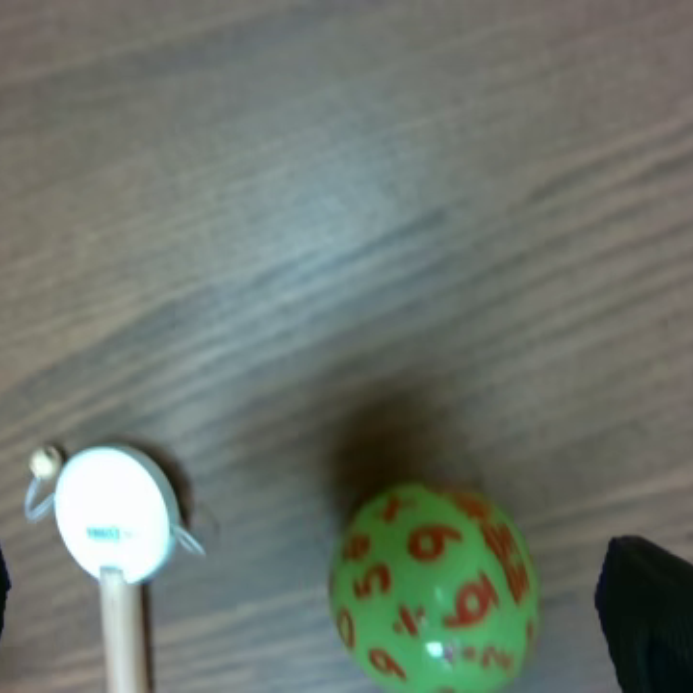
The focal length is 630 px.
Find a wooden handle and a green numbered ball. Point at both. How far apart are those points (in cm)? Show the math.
Wooden handle: pixel (120, 595), depth: about 22.9 cm
Green numbered ball: pixel (434, 580), depth: about 17.1 cm
Difference in the image plane: about 10.6 cm
Depth difference = 22.9 - 17.1 = 5.8 cm
Straight-line distance = sqrt(difference in the image plane^2 + depth difference^2) = sqrt(10.6^2 + 5.8^2) = 12.1 cm
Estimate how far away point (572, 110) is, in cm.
22.6
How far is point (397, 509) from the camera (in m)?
0.189
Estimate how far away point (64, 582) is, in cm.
24.6
